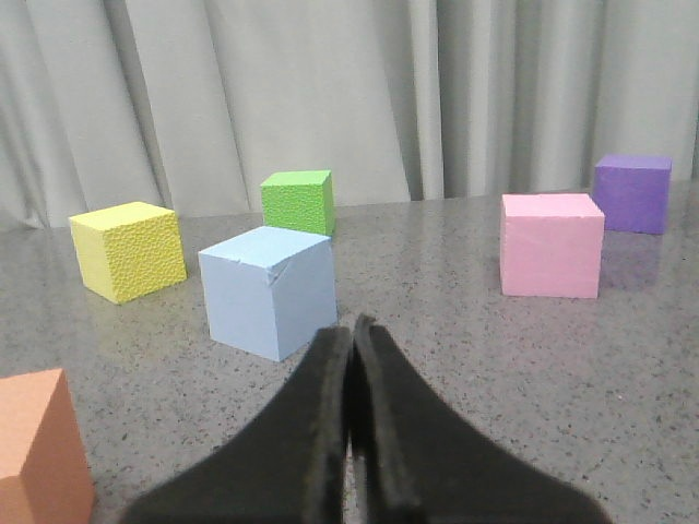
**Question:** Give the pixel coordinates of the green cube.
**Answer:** [297, 201]

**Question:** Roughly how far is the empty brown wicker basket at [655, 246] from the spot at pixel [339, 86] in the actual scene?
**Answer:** Not in view.

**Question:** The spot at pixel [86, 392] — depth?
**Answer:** 30.2cm.

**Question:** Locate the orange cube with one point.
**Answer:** [38, 453]

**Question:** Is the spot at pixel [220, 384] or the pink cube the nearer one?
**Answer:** The spot at pixel [220, 384].

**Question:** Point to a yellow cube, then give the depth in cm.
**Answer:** [127, 250], 40.9cm

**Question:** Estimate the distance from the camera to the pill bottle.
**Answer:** Can't see any pill bottle.

